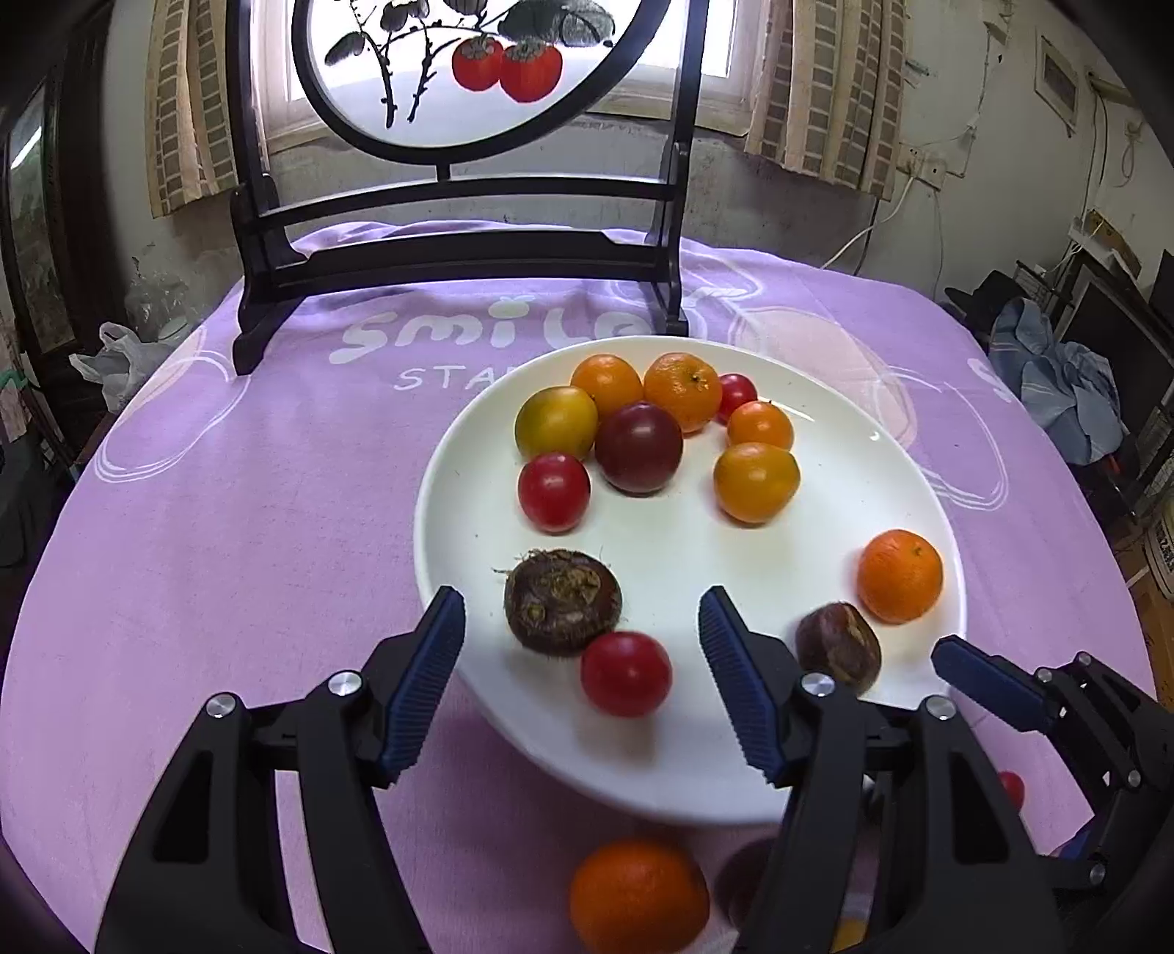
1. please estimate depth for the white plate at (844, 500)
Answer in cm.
22.0 cm
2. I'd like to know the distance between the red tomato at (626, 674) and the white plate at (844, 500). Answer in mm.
167 mm
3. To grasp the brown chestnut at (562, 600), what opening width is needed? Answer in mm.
42 mm
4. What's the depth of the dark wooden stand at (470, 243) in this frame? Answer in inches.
12.1 in
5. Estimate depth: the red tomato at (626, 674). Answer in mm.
131 mm
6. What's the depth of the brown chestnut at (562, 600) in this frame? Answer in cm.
15.1 cm
